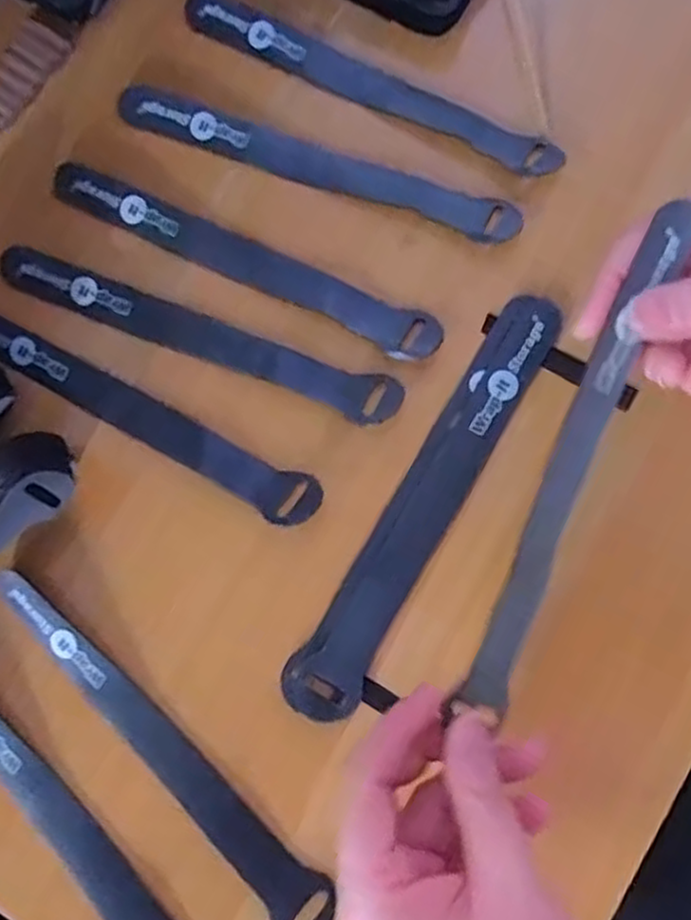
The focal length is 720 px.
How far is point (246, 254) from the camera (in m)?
0.339
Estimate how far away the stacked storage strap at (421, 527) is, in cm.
30.5
